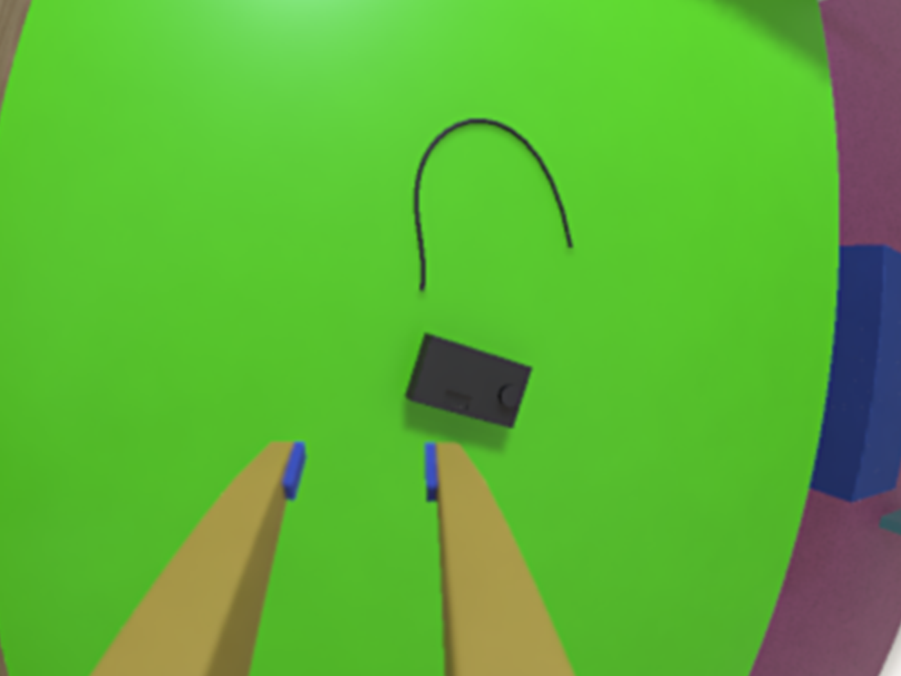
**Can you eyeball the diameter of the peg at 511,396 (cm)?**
1.6 cm

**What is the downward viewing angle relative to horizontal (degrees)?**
69°

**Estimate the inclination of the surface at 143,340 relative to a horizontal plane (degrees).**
0°

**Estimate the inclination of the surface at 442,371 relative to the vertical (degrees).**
90°

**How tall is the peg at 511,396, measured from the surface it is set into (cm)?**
0.7 cm

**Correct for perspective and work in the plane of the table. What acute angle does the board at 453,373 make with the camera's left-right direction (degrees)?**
19°

